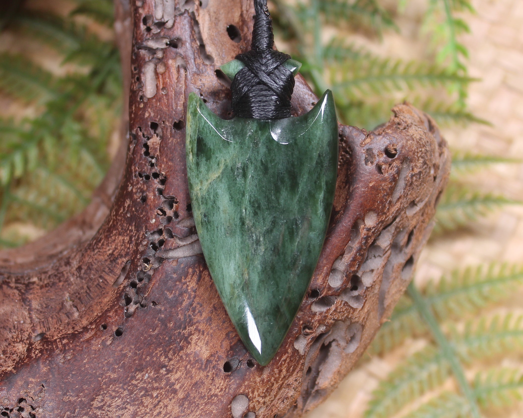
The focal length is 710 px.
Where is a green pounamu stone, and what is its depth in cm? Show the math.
Pixel: (261, 212)
Endpoints: (261, 364), (263, 120)
Span in the image = sqrt((263 - 261)**2 + (364 - 120)**2) = 244 px
Real span ~ 4.5 cm
Depth = focal length * real span / span in the image = 710 * 4.5 / 244 = 13.1 cm
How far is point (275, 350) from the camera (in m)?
0.132
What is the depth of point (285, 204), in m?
0.130
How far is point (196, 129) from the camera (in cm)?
13.2
